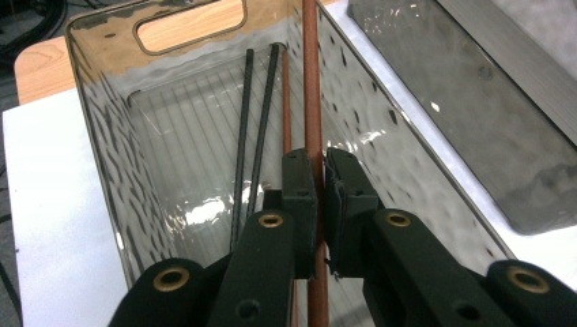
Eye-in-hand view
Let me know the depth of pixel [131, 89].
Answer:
Its depth is about 24.5 centimetres.
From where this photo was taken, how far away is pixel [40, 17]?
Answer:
Roughly 113.8 centimetres from the viewpoint.
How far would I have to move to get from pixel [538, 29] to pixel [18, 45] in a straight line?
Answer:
I get 142.4 centimetres.
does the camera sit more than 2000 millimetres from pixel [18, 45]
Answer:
No
